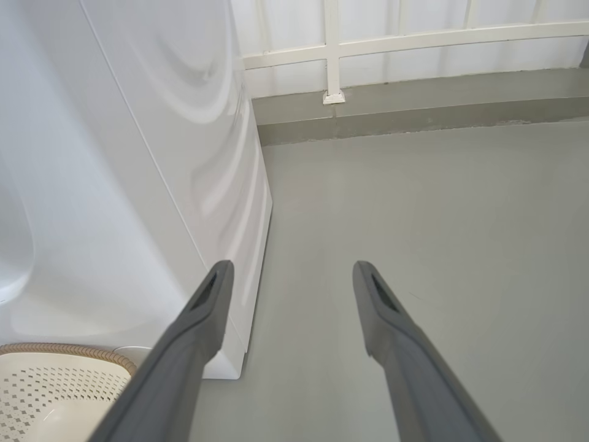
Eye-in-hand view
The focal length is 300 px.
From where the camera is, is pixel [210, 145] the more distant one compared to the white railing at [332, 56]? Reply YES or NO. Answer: NO
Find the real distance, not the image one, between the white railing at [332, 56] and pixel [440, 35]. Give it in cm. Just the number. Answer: 34.1
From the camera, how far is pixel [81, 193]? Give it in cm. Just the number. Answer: 21.2
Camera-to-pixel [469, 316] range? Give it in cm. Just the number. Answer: 50.4
